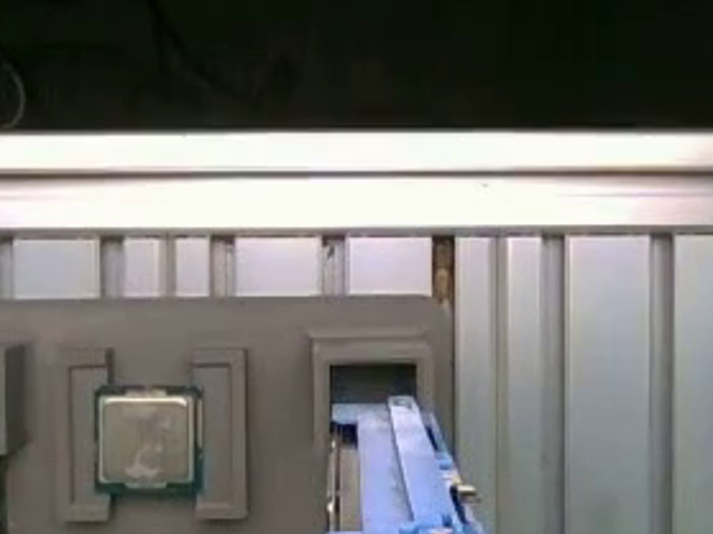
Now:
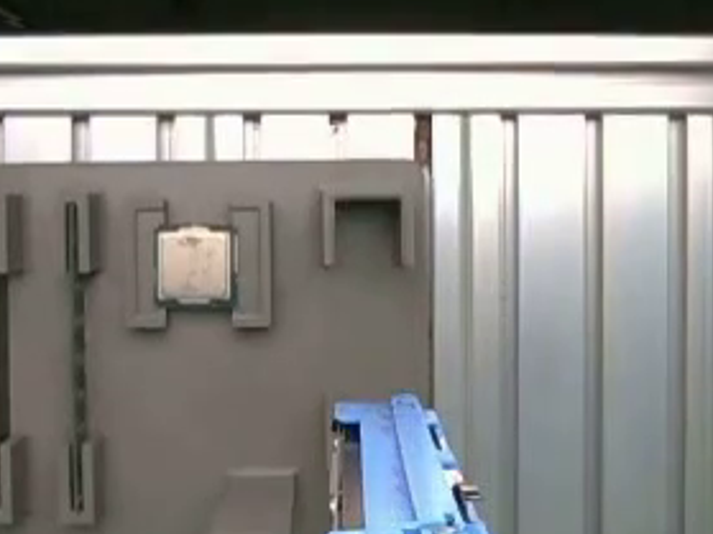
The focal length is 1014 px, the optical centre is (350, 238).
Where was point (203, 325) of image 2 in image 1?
[158, 515]
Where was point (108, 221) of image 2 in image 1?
[36, 378]
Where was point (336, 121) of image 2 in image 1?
[330, 244]
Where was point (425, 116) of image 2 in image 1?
[446, 237]
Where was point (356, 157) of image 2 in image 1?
[357, 292]
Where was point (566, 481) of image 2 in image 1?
out of view
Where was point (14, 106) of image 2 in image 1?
out of view
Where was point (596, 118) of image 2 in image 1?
[664, 239]
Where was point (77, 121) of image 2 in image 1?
out of view
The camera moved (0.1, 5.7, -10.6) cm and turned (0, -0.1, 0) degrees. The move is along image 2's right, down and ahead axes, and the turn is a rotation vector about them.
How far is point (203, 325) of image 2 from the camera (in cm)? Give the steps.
In image 1: (158, 515)
Lens distortion: small
Corrected for the turn = (158, 515) rotated by (0, 0.1, 0) degrees = (160, 515)
Disparity in y = 515 - 325 = 190 px
Pixels from centre = 515 - 238 = 277 px
Depth = (focal length * move down - pixels from centre * move ahead) / disparity = (1014 * 5.7 - 277 * (-10.6)) / 190 = (5779.8 - (-2936.2)) / 190 = 8716 / 190 = 45.9 cm
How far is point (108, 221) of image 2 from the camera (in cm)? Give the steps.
In image 1: (36, 378)
Lens distortion: small
Corrected for the turn = (36, 378) rotated by (0, 0.1, 0) degrees = (38, 378)
Disparity in y = 378 - 221 = 157 px
Pixels from centre = 378 - 238 = 140 px
Depth = (focal length * move down - pixels from centre * move ahead) / disparity = (1014 * 5.7 - 140 * (-10.6)) / 157 = (5779.8 - (-1484)) / 157 = 7263.8 / 157 = 46.3 cm
